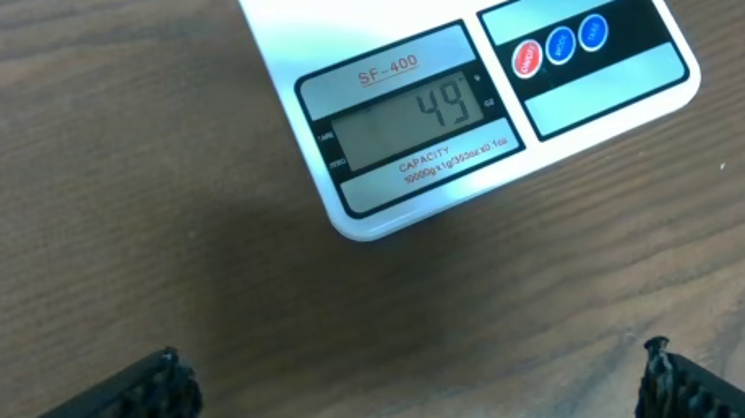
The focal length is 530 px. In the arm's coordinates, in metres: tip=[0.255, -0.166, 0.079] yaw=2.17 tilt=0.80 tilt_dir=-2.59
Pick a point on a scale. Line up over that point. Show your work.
Scale: pixel (471, 42)
Going straight down, the gripper lands at: (404, 385)
Error right in the picture: about 0.023 m
Error up in the picture: about 0.121 m
Picture right, in the arm's axes = (cos(yaw), sin(yaw)) = (cos(2.17), sin(2.17)) = (-0.564, 0.826)
Picture up, in the arm's axes = (-sin(yaw), cos(yaw)) = (-0.826, -0.564)
Move = error right * picture right + error up * picture up = 0.023 * (-0.564, 0.826) + 0.121 * (-0.826, -0.564) = (-0.113, -0.049) m
Target = tip + move = (0.255, -0.166) + (-0.113, -0.049) = (0.142, -0.215) m
Distance to move = sqrt((-0.113)^2 + (-0.049)^2) = 0.123 m
Already lined up (within 0.02 m)? 0.123 >= 0.02, so no
